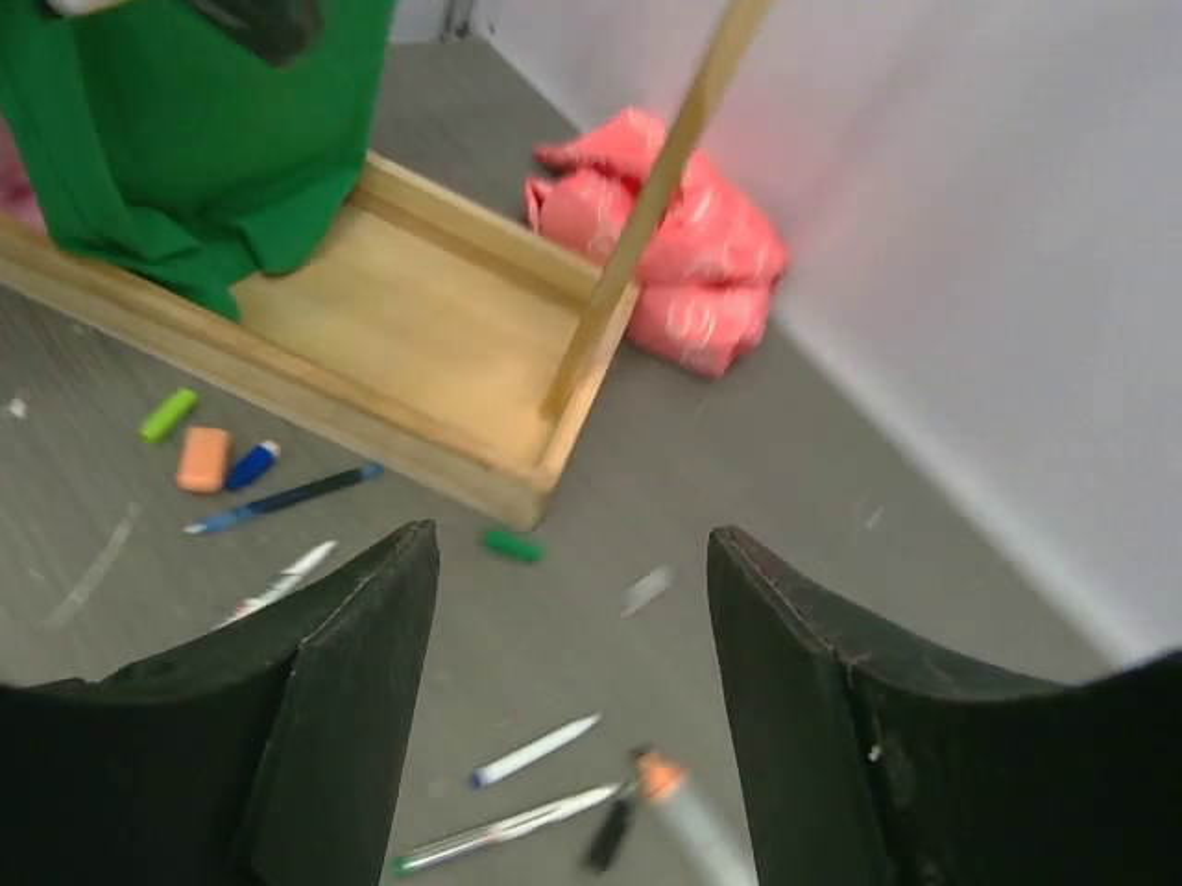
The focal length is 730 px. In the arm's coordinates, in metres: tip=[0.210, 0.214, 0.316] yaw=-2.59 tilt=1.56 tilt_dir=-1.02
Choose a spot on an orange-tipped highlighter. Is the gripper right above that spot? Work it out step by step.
Orange-tipped highlighter: at (684, 811)
Where the gripper would land: (357, 830)
Offset right in the image ≈ 0.178 m
Offset up in the image ≈ 0.020 m
Image right, in the arm's axes = (cos(yaw), sin(yaw)) = (cos(-2.59), sin(-2.59)) = (-0.852, -0.524)
Image up, in the arm's axes = (-sin(yaw), cos(yaw)) = (0.524, -0.852)
Move = offset right × image right + offset up × image up = 0.178 × (-0.852, -0.524) + 0.020 × (0.524, -0.852) = (-0.141, -0.110) m
Target = tip + move = (0.210, 0.214) + (-0.141, -0.110) = (0.069, 0.104) m
Length of the move = √((-0.141)² + (-0.110)²) = 0.179 m
Lined up (within 0.02 m)? 0.179 ≥ 0.02, so no
